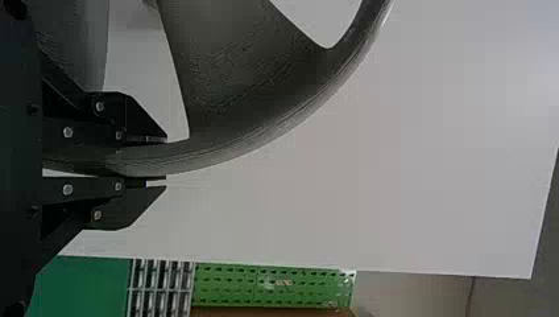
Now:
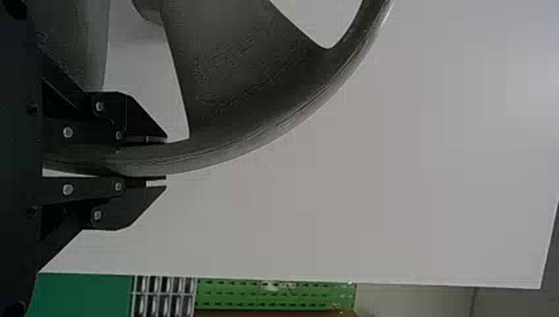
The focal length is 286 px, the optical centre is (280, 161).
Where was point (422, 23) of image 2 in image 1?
[415, 15]
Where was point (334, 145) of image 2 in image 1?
[329, 134]
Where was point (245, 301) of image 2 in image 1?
[242, 298]
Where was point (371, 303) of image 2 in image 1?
[367, 301]
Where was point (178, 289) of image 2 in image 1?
[175, 285]
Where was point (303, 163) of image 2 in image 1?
[299, 150]
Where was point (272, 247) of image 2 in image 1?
[267, 233]
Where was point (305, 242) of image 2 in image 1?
[300, 228]
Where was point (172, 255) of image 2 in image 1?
[168, 239]
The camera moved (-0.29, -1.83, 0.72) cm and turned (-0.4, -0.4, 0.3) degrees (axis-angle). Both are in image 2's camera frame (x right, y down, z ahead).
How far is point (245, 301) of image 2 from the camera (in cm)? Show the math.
Same point in image 1: (242, 298)
Lens distortion: small
Corrected for the turn = (242, 298) rotated by (0.4, 0.4, -0.3) degrees = (245, 296)
Shift in y = 296 − 301 = -5 px, too small to triangulate
Depth by eye ≈ 125.8 cm
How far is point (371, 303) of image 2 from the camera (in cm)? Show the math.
Same point in image 1: (367, 301)
Lens distortion: small
Corrected for the turn = (367, 301) rotated by (0.4, 0.4, -0.3) degrees = (370, 298)
Shift in y = 298 − 303 = -5 px, too small to triangulate
Depth by eye ≈ 153.9 cm
